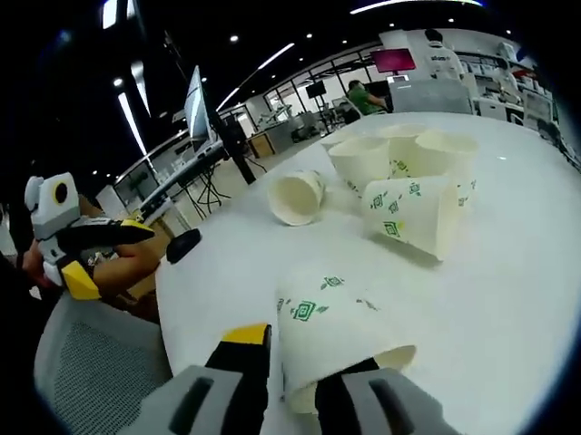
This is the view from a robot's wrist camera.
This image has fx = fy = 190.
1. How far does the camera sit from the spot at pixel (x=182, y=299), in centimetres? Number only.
24.3
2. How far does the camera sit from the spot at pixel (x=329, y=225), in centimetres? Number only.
24.5
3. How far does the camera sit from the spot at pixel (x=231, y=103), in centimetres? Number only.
475.7
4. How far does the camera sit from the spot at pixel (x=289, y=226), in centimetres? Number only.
28.1
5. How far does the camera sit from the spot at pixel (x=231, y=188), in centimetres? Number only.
375.0
